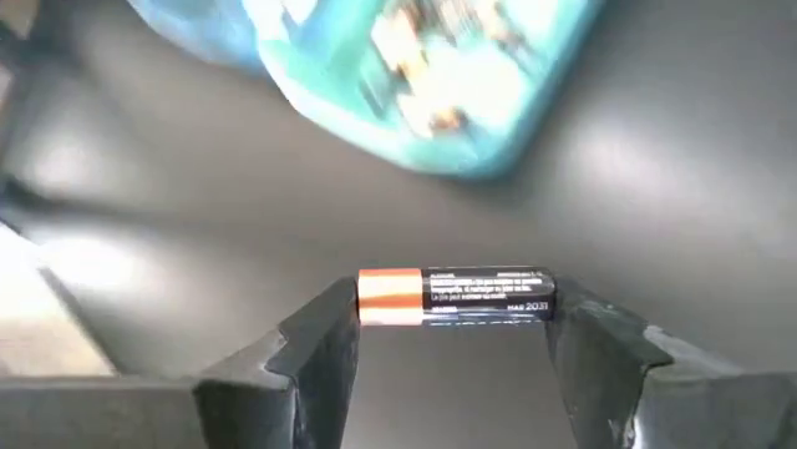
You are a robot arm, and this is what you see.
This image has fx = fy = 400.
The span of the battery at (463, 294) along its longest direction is 0.05 m.
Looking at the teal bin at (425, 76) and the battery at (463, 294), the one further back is the teal bin.
